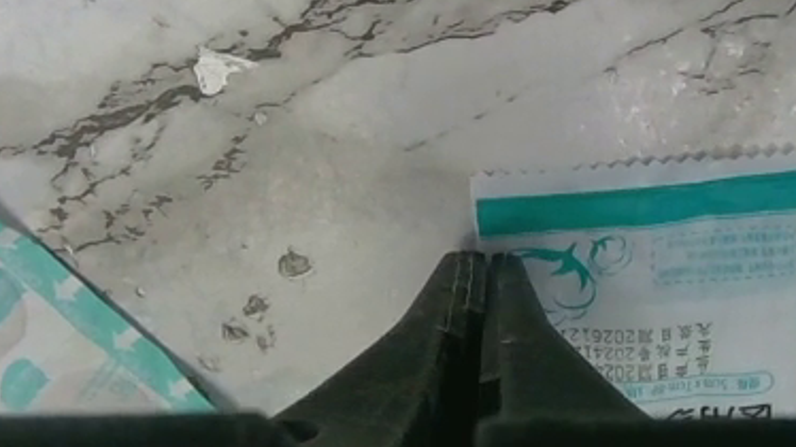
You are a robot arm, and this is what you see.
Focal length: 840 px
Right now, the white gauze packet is 1.3 inches from the gripper tips.
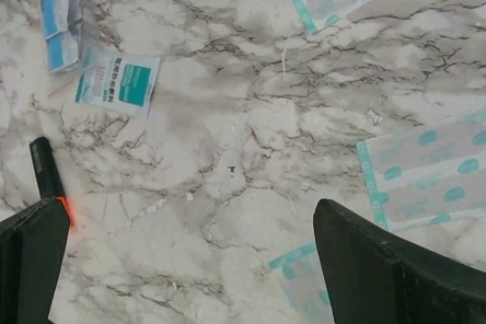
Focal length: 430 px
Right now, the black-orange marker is 12.9 inches from the gripper tips.
